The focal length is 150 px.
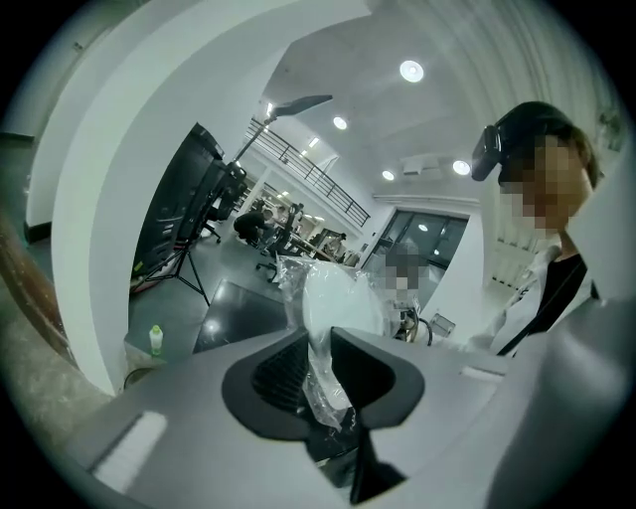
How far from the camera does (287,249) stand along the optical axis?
2396mm

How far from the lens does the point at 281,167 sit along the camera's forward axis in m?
5.07

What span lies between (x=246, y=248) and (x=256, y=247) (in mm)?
374

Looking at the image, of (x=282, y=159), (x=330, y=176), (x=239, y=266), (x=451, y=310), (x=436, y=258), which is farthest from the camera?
(x=330, y=176)

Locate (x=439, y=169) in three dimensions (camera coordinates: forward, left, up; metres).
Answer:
(3.651, -3.960, 2.764)

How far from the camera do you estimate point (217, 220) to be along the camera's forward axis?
74.20 inches

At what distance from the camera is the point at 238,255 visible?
2.25 metres

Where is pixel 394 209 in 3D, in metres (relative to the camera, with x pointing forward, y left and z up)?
(6.397, -3.596, 2.139)

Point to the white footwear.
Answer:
(338, 304)

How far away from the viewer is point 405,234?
5.74 meters

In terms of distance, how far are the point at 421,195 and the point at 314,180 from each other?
4.42 metres

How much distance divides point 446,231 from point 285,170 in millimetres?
6283

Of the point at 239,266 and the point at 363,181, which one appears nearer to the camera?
the point at 239,266

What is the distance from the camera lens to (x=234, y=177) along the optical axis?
5.597 feet

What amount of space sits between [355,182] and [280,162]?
11.351ft

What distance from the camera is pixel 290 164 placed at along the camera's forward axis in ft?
17.62

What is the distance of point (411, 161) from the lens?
4.22 m

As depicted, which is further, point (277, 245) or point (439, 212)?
point (439, 212)
